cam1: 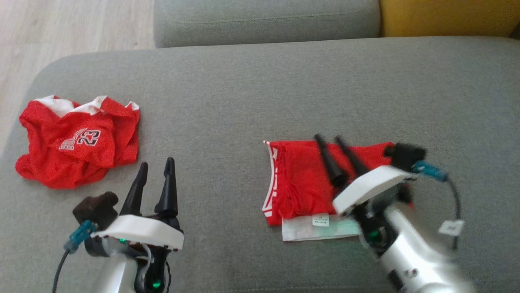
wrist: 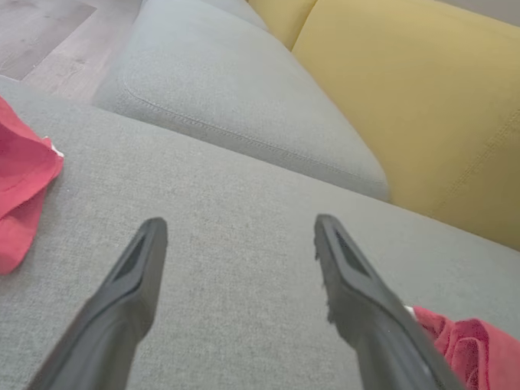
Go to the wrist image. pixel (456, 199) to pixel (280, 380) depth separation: 0.490 meters
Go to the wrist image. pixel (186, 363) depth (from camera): 0.195 meters
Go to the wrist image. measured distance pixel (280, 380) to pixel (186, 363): 0.055 meters
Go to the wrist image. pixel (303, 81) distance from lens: 1.007 meters
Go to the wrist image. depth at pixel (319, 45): 1.341 meters
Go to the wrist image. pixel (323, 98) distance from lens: 0.964 meters
